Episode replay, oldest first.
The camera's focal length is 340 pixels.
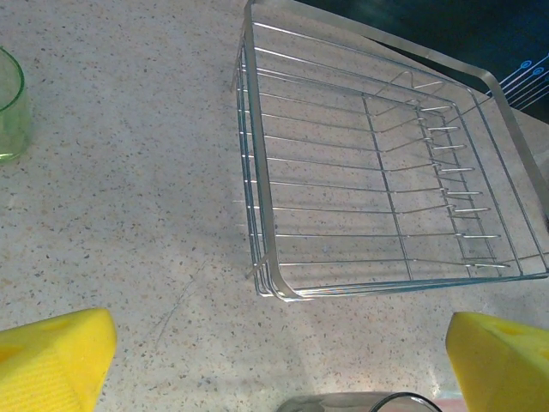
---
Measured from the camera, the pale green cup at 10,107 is 23 cm away.
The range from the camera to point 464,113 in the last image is 64 cm.
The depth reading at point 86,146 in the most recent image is 32 cm.
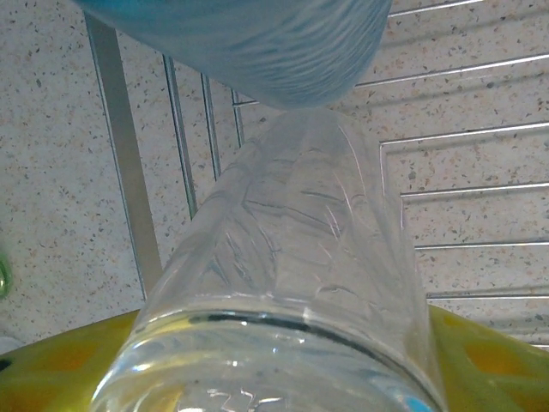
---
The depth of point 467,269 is 20 cm.
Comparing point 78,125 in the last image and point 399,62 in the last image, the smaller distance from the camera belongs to point 399,62 in the last image.
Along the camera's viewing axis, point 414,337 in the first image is 39 cm out.
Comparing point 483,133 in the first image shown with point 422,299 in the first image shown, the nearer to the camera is point 422,299 in the first image shown.
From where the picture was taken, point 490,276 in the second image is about 20 cm away.
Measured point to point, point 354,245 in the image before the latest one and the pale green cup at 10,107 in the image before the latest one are 35 cm apart.
